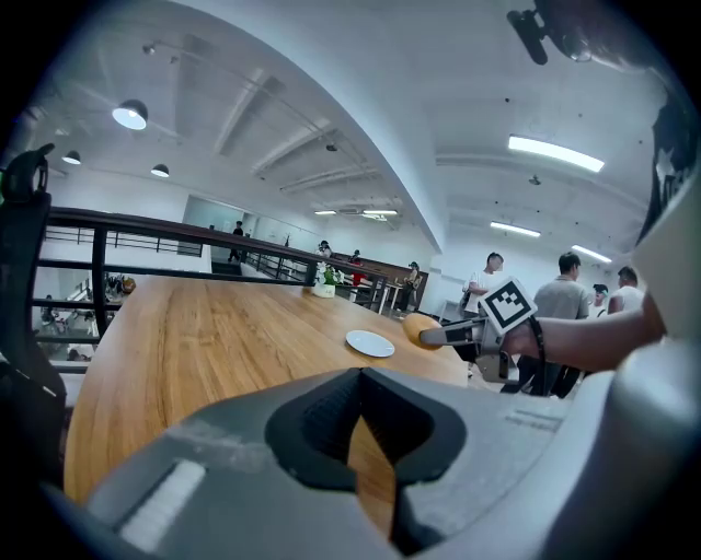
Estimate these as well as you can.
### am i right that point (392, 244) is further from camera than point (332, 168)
yep

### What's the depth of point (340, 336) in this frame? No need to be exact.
20 in

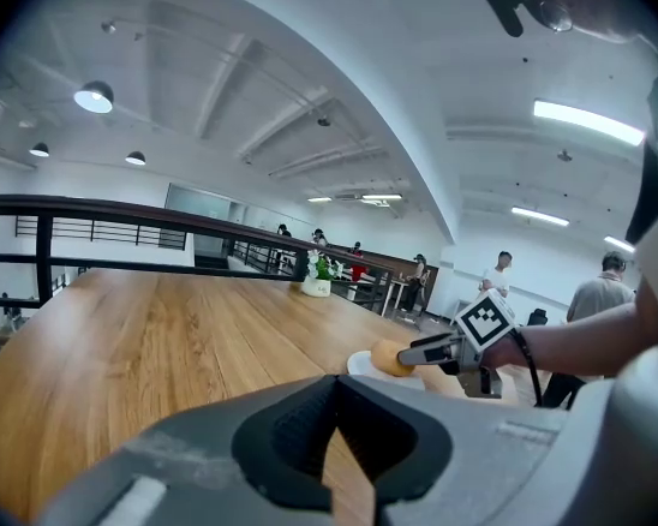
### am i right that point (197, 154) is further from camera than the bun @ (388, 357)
yep

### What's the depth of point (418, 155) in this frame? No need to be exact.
70 in

